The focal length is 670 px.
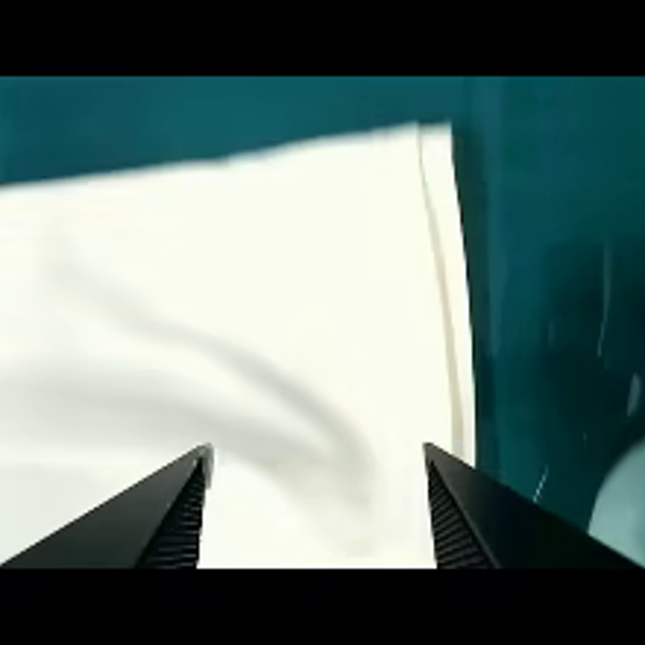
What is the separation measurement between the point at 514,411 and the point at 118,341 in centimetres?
18.0

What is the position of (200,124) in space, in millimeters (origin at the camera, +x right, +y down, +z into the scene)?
(-53, -87, 297)

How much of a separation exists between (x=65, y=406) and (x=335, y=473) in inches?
5.50

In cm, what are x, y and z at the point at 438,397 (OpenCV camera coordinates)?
(4.7, 3.1, 27.6)

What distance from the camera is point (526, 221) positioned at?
26.4cm

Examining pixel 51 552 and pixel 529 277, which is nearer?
pixel 51 552

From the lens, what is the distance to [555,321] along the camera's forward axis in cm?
26.3

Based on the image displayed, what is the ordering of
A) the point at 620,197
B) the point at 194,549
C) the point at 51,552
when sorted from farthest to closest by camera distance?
the point at 620,197
the point at 194,549
the point at 51,552

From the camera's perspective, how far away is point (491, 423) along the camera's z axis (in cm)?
27.2

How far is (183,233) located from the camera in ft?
0.987

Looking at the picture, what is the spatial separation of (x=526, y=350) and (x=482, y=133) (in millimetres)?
85

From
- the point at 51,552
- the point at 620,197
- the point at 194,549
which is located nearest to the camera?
the point at 51,552

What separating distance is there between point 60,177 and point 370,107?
0.151 m

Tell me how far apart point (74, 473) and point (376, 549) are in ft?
0.509

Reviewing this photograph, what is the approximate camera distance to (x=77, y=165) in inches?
12.39

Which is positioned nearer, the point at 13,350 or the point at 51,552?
the point at 51,552

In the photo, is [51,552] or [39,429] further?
[39,429]

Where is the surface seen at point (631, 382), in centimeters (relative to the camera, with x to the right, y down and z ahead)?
(11.5, 2.3, 25.8)

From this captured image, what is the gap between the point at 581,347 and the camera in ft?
0.858

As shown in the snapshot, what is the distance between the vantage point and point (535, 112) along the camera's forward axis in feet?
0.858

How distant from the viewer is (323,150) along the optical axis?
11.12 inches

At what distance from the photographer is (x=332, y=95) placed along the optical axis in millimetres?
281

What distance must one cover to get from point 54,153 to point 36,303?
72 millimetres
